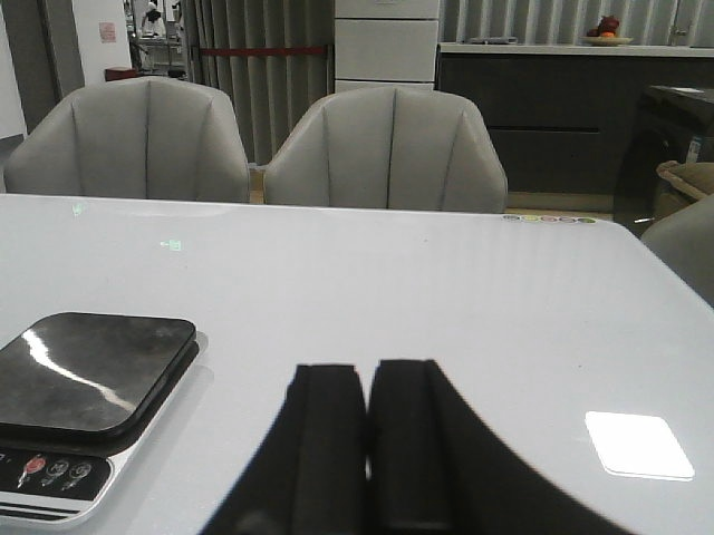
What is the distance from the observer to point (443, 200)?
111.7 cm

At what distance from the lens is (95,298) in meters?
0.585

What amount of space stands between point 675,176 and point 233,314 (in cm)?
142.8

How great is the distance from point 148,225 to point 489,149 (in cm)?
62.6

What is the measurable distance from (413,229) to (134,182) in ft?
2.334

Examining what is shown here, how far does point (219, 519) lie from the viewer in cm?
7.7

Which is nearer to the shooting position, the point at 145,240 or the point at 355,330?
the point at 355,330

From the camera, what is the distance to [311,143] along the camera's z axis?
1132 millimetres

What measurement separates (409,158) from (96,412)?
0.891 meters

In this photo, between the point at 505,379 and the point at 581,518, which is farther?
the point at 505,379

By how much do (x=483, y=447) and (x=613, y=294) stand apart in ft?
1.909

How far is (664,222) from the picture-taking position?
75.8cm

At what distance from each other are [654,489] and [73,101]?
1220 mm

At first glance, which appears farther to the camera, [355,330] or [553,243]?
[553,243]

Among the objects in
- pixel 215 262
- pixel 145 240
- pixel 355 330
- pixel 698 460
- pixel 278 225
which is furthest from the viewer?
pixel 278 225

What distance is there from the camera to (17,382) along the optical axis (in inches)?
15.04

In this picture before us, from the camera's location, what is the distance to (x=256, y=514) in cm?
7.8

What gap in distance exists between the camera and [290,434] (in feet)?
0.318

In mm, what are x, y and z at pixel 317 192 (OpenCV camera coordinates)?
(-76, -130, 1143)

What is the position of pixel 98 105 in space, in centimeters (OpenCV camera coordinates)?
(-53.8, -31.5, 116.9)

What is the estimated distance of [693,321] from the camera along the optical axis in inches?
21.80

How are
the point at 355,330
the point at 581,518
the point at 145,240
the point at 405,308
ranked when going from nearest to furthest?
the point at 581,518 → the point at 355,330 → the point at 405,308 → the point at 145,240

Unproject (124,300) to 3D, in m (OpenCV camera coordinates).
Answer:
(-0.242, 0.049, 0.583)
